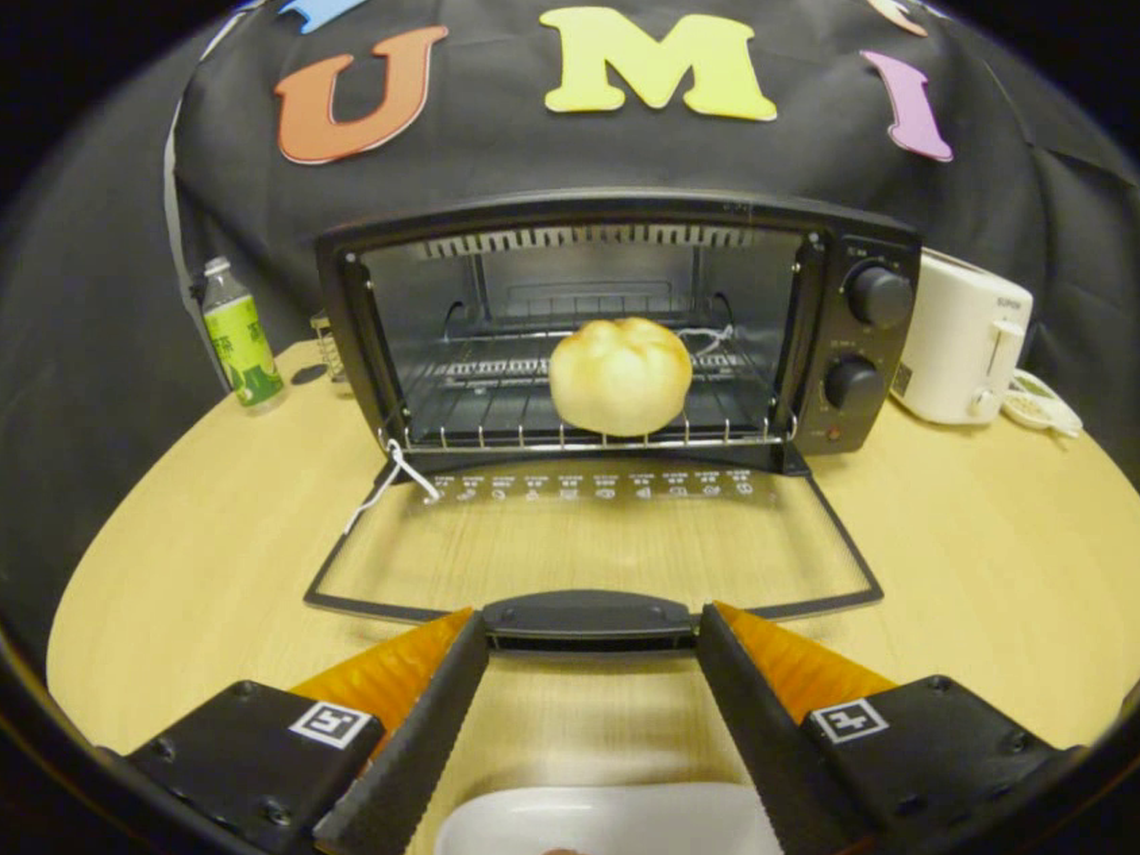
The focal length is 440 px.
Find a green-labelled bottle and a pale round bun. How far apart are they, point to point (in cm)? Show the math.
Green-labelled bottle: at (241, 337), depth ≈ 33.6 cm
Pale round bun: at (617, 376), depth ≈ 19.6 cm
Gap in the image plane ≈ 39.2 cm
Depth gap = 33.6 - 19.6 = 14.0 cm
Distance = sqrt(gap in the image plane^2 + depth gap^2) = sqrt(39.2^2 + 14.0^2) = 41.6 cm
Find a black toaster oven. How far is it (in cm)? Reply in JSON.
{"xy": [769, 219], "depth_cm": 16.9}
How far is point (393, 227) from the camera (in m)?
0.172
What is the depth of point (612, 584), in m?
0.218
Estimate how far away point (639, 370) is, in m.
0.195
